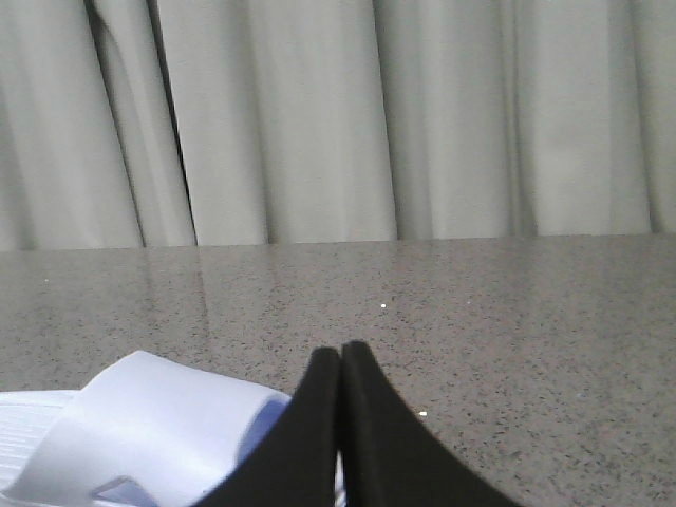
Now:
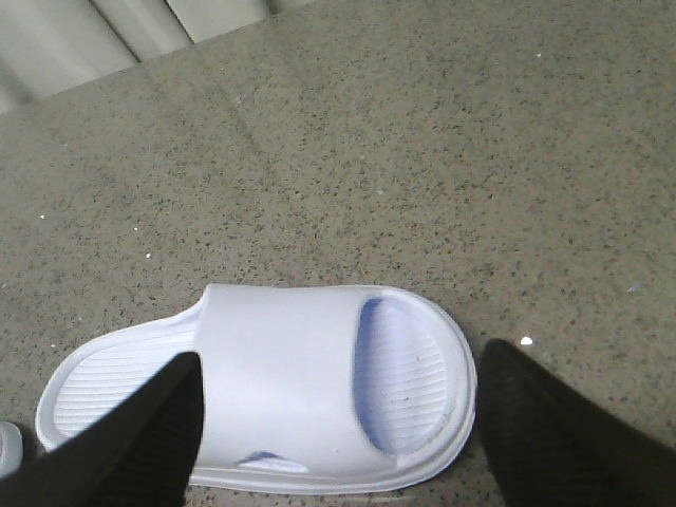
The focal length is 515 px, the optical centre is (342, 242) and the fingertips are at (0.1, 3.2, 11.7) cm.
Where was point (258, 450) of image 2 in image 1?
[122, 475]
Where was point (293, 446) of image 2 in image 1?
[160, 478]
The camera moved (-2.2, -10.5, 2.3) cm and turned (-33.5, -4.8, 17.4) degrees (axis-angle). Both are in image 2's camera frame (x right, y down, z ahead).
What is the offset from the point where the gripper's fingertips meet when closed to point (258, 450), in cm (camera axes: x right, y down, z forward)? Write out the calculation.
Same point in image 1: (122, 475)
Lens distortion: small
With the camera's turn undone = (122, 475) rotated by (33.5, 4.8, -17.4) degrees = (217, 203)
Shift in y = 203 - 450 = -247 px
Pixels from centre = 203 - 242 = -39 px
Depth = (focal length * move down - pixels from centre * move ahead) / shift = (515 * (-10.5) - (-39) * 2.3) / (-247) = (-5407.5 - (-89.7)) / (-247) = -5317.8 / (-247) = 21.5 cm
Right of the camera = (x - centre x) * depth / focal length = (258 - 342) * 21.5 / 515 = -3.5 cm
Down from the camera = (y - centre y) * depth / focal length = (450 - 242) * 21.5 / 515 = 8.7 cm
Offset = (right, down, depth) - fingertips = (-3.5, 8.7, 21.5) - (0.1, 3.2, 11.7) = (-3.6, 5.5, 9.8) cm
If I closed now, would that point be between the fingertips? no
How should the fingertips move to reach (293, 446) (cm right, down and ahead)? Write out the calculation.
Same point in image 1: (160, 478)
Lens distortion: small
With the camera's turn undone = (160, 478) rotated by (33.5, 4.8, -17.4) degrees = (249, 196)
Shift in y = 196 - 446 = -250 px
Pixels from centre = 196 - 242 = -46 px
Depth = (focal length * move down - pixels from centre * move ahead) / shift = (515 * (-10.5) - (-46) * 2.3) / (-250) = (-5407.5 - (-105.8)) / (-250) = -5301.7 / (-250) = 21.2 cm
Right of the camera = (x - centre x) * depth / focal length = (293 - 342) * 21.2 / 515 = -2.0 cm
Down from the camera = (y - centre y) * depth / focal length = (446 - 242) * 21.2 / 515 = 8.4 cm
Offset = (right, down, depth) - fingertips = (-2.0, 8.4, 21.2) - (0.1, 3.2, 11.7) = (-2.1, 5.2, 9.5) cm
If I closed now, would that point be between the fingertips? no
